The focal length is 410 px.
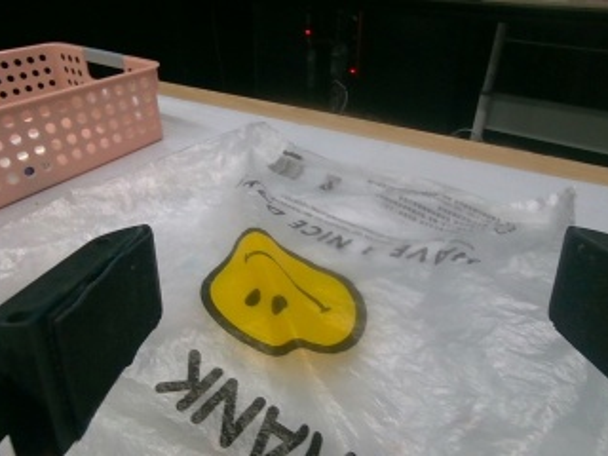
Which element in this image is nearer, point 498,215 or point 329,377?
point 329,377

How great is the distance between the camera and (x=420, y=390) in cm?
20.1

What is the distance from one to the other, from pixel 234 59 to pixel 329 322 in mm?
1486

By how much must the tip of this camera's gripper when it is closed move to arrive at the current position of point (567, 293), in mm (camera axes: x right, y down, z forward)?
(41, 7, -29)

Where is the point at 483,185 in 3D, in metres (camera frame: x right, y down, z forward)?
(0.164, -0.039, 0.371)

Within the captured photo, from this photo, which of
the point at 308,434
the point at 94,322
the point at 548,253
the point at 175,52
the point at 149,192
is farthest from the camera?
the point at 175,52

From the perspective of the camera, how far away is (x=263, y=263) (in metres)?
0.269

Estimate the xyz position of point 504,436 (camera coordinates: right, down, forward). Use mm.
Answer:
(88, 91, 176)

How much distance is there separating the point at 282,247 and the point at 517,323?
157 mm

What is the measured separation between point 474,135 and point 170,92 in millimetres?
1307

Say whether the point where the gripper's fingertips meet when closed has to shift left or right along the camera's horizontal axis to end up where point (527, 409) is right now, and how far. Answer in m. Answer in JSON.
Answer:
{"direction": "right", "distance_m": 0.092}

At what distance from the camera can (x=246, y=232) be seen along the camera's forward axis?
0.982ft

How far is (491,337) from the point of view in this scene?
227 mm

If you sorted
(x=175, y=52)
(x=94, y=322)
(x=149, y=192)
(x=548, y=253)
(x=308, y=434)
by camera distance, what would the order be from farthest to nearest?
1. (x=175, y=52)
2. (x=149, y=192)
3. (x=548, y=253)
4. (x=308, y=434)
5. (x=94, y=322)

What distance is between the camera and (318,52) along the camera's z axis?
1890mm

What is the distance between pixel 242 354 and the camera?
0.223 m

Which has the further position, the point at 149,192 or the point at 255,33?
the point at 255,33

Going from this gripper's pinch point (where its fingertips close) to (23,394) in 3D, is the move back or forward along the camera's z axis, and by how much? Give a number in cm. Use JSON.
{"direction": "back", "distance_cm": 5.3}

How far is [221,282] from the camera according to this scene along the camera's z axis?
272 millimetres

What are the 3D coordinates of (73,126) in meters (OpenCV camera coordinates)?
(-0.213, -0.094, 0.389)

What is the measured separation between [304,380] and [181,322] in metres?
0.086

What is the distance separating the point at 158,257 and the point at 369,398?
0.591 ft

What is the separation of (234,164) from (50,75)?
1.076 feet

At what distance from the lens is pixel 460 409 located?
18.8cm

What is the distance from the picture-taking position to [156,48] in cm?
136.7

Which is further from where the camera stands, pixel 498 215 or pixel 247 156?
pixel 247 156

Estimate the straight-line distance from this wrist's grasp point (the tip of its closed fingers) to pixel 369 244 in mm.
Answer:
193
